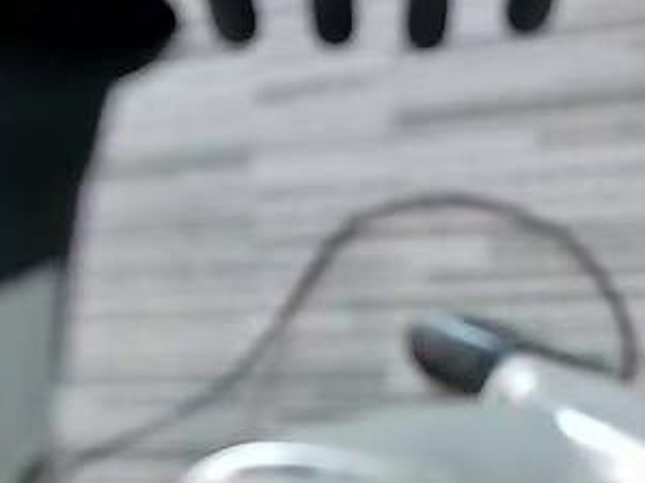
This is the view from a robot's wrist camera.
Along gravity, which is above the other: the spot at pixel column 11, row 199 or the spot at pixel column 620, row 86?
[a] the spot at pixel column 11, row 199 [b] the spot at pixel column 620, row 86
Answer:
a
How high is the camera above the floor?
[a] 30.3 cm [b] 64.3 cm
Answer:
b
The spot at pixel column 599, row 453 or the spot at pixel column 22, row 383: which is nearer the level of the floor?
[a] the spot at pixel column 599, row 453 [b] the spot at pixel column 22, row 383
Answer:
a
